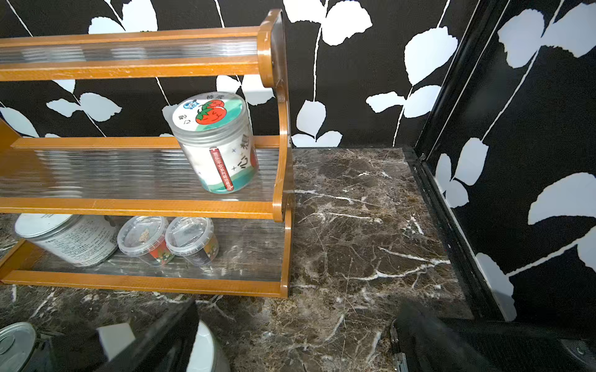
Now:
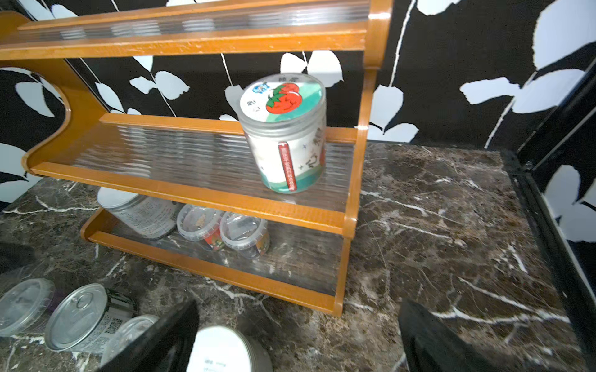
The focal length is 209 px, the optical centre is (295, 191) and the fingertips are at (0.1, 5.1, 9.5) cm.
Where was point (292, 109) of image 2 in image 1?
[218, 120]
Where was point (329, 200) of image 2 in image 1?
[262, 194]
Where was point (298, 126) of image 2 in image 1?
[224, 132]
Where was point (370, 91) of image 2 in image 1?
[284, 104]
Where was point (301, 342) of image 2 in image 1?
[255, 329]
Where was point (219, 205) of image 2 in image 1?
[162, 212]
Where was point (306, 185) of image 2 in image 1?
[241, 184]
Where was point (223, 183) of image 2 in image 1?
[165, 193]
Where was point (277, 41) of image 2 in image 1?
[195, 68]
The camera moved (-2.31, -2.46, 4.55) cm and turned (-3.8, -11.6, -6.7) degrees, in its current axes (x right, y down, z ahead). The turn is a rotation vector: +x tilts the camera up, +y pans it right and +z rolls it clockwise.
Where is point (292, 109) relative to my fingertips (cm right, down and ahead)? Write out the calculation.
Match in image 1: (218, 120)
Lens distortion: small
Corrected for the turn = (218, 120) rotated by (3.8, 11.6, 6.7) degrees = (271, 102)
Shift in x = 271 - 292 = -21 px
Pixels from centre = 271 - 295 = -24 px
Depth = (focal length * move right - pixels from centre * move ahead) / shift = (209 * (-2.31) - (-24) * 4.55) / (-21) = (-482.79 - (-109.2)) / (-21) = -373.59 / (-21) = 17.8 cm
Right of the camera ≈ -0.2 cm
Down from the camera ≈ -6.5 cm
Offset = (right, down, depth) - fingertips = (-0.2, -6.5, 17.8) - (0.1, 5.1, 9.5) = (-0.3, -11.6, 8.3) cm
Between the fingers? no
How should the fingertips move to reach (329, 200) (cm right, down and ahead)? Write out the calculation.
Match in image 1: (262, 194)
Lens distortion: small
Corrected for the turn = (262, 194) rotated by (3.8, 11.6, 6.7) degrees = (305, 179)
Shift in x = 305 - 329 = -24 px
Pixels from centre = 305 - 295 = 10 px
Depth = (focal length * move right - pixels from centre * move ahead) / shift = (209 * (-2.31) - 10 * 4.55) / (-24) = (-482.79 - 45.5) / (-24) = -528.29 / (-24) = 22.0 cm
Right of the camera = (x - centre x) * depth / focal length = (329 - 295) * 22.0 / 209 = 3.6 cm
Down from the camera = (y - centre y) * depth / focal length = (200 - 191) * 22.0 / 209 = 0.9 cm
Offset = (right, down, depth) - fingertips = (3.6, 0.9, 22.0) - (0.1, 5.1, 9.5) = (3.5, -4.2, 12.5) cm
Between the fingers? no
